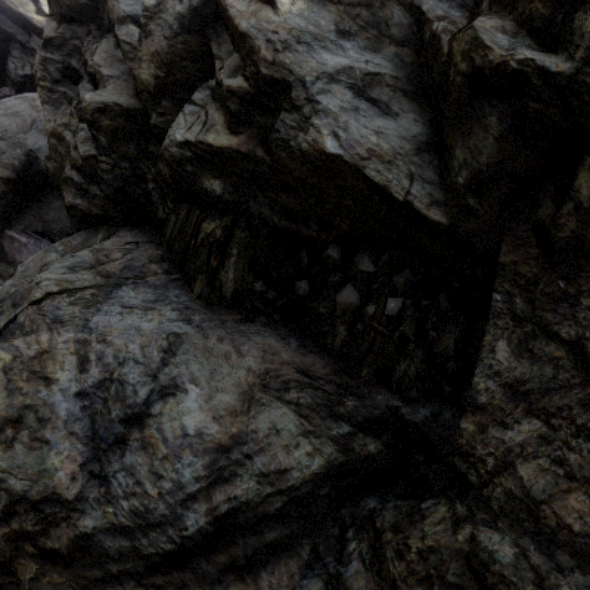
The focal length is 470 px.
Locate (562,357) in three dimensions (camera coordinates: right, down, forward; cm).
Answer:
(149, 35, 243)

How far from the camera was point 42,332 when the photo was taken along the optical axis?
3361mm

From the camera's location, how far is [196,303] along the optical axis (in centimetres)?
391

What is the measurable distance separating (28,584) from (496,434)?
277cm

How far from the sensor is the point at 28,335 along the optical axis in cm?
336

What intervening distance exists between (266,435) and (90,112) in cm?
378

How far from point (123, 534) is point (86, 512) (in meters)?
0.24

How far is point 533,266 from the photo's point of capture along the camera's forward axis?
2570 mm

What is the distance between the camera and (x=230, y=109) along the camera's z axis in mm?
3812

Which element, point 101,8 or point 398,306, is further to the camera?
point 101,8

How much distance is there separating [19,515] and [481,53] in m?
3.52

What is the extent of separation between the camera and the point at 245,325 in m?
3.74

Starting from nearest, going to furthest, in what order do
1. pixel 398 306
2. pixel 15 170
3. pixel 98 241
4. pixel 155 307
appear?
pixel 398 306, pixel 155 307, pixel 98 241, pixel 15 170

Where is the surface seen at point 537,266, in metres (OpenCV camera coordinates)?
(1.39, -0.16, 2.56)

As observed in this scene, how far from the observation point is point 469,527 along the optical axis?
2.34 m

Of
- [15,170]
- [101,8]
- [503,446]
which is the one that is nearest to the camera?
[503,446]

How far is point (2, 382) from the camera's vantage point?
3046 millimetres

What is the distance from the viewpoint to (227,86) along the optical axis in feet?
12.3

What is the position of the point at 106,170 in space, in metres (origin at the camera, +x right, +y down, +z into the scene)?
(-1.85, -1.21, 5.28)

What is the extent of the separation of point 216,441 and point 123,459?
1.78 ft

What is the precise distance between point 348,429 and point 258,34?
2813 millimetres

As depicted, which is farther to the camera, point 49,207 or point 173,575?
point 49,207

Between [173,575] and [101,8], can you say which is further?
[101,8]
